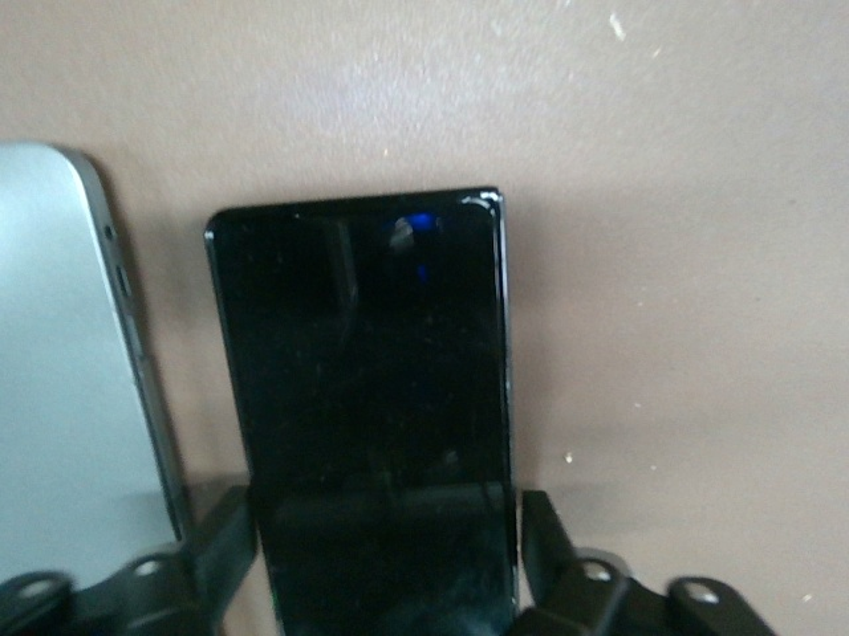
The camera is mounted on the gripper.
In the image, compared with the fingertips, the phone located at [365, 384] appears higher.
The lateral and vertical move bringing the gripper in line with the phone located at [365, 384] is 0.004 m to the left and 0.049 m up.
